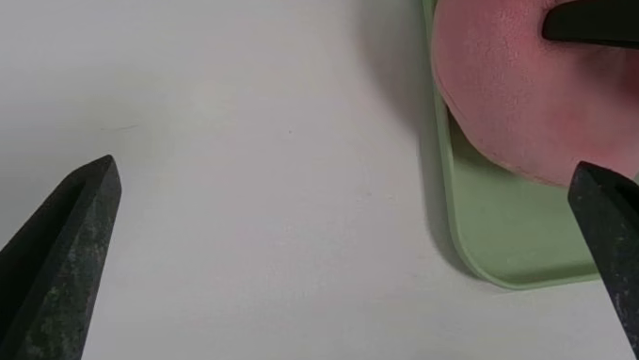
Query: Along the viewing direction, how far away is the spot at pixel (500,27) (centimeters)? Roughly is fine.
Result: 24 cm
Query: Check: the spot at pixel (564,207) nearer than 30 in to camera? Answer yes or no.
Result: yes
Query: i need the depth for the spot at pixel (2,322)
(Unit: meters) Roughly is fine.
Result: 0.08 m
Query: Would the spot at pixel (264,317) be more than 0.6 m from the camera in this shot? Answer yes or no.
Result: no
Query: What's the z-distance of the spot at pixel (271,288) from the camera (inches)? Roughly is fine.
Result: 11 in
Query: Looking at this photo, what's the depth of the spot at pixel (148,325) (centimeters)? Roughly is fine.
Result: 26 cm
